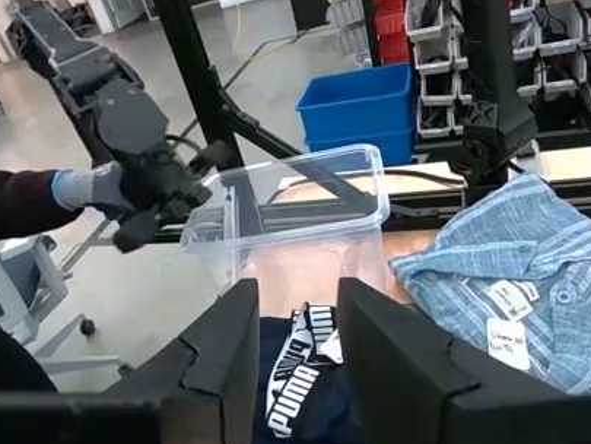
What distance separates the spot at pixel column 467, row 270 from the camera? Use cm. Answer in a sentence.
The estimated depth of the spot at pixel column 467, row 270 from the camera is 55.2cm.
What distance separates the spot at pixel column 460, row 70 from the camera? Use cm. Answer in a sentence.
The estimated depth of the spot at pixel column 460, row 70 from the camera is 219.5cm.
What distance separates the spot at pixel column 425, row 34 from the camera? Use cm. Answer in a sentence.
The estimated depth of the spot at pixel column 425, row 34 from the camera is 212.3cm.
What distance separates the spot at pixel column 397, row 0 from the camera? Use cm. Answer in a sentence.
The estimated depth of the spot at pixel column 397, row 0 from the camera is 253.5cm.
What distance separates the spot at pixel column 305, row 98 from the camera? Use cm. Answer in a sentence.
The estimated depth of the spot at pixel column 305, row 98 from the camera is 248.3cm.
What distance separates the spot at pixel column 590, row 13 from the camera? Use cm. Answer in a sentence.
The estimated depth of the spot at pixel column 590, row 13 from the camera is 200.5cm.
